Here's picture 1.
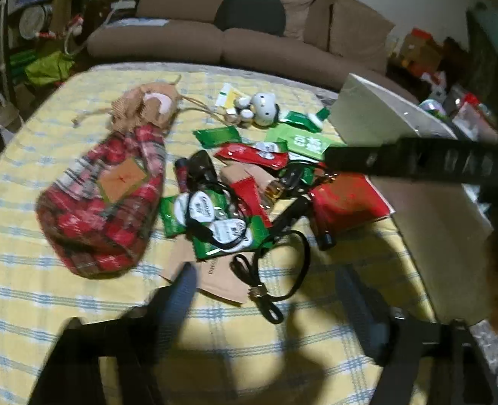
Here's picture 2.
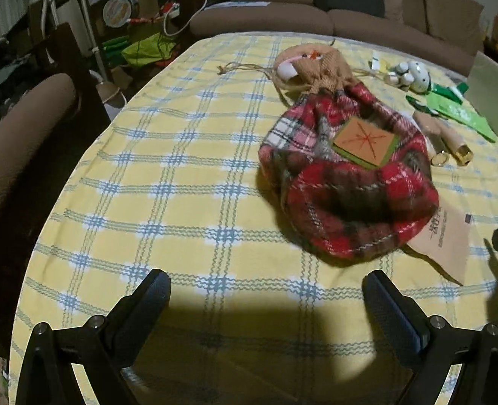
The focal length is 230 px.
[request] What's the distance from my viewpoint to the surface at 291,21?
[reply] 72.0 centimeters
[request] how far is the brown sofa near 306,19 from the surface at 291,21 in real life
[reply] 6.4 centimeters
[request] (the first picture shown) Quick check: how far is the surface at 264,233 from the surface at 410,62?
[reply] 224.4 centimeters
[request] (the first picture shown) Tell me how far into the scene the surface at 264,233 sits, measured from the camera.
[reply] 18.2 centimeters
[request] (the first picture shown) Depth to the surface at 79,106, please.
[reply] 25.7 centimeters
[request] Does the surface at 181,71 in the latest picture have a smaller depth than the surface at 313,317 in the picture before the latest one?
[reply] no
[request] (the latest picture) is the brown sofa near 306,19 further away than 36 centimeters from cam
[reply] yes
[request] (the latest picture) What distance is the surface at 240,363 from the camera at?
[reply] 8.6 centimeters
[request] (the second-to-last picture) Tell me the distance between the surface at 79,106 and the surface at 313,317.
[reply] 39.3 centimeters
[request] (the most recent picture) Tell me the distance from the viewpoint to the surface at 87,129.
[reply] 59.8 centimeters
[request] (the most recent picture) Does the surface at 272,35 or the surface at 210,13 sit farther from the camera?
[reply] the surface at 210,13
